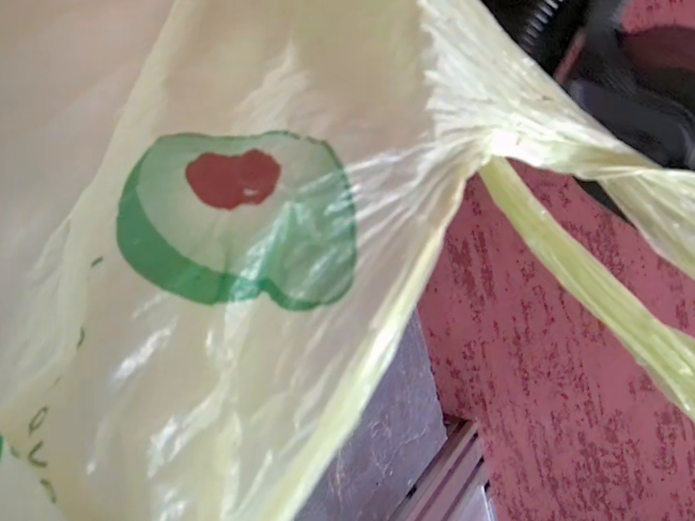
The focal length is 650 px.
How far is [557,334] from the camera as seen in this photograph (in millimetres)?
775

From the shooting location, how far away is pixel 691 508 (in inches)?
29.87

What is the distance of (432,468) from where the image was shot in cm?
73.5

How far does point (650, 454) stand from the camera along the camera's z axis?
0.763 m

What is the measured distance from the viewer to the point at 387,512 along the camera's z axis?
61.5 centimetres

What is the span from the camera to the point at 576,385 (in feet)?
2.555

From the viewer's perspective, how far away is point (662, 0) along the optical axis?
2.224ft

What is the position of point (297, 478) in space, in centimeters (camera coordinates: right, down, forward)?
(-0.9, 3.2, 10.2)

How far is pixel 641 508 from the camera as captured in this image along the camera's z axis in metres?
0.779

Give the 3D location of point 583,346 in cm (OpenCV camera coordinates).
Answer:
(23.7, 8.6, 76.7)

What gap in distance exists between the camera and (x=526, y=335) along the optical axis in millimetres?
789
